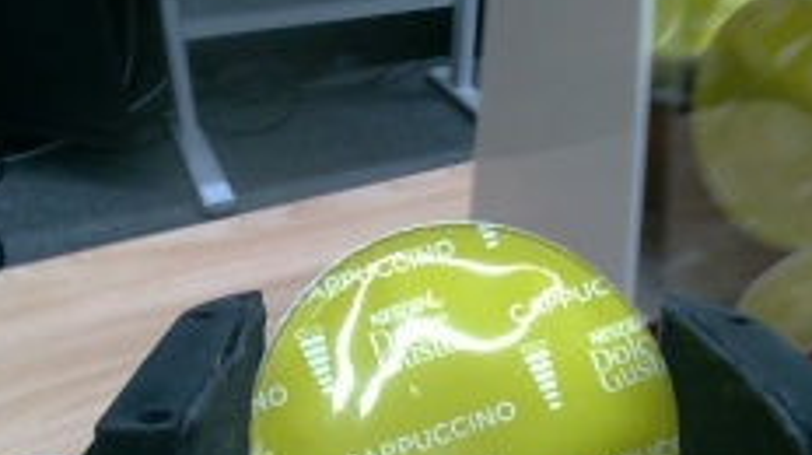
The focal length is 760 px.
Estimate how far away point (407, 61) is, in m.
2.26
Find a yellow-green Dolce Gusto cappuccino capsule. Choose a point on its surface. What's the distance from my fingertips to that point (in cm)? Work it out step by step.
Where the fingertips would meet: at (450, 359), depth ≈ 11.4 cm
Yellow-green Dolce Gusto cappuccino capsule: at (463, 421), depth ≈ 8.2 cm
Ahead = object depth − fingertip depth = 8.2 − 11.4 = -3.2 cm
Right of the fingertips ≈ -0.1 cm
Down from the fingertips ≈ 0.5 cm
Straight-line distance = √(ahead² + right² + down²) = √((-3.2)² + (-0.1)² + 0.5²) = 3.2 cm
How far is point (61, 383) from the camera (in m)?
0.38
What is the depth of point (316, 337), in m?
0.09
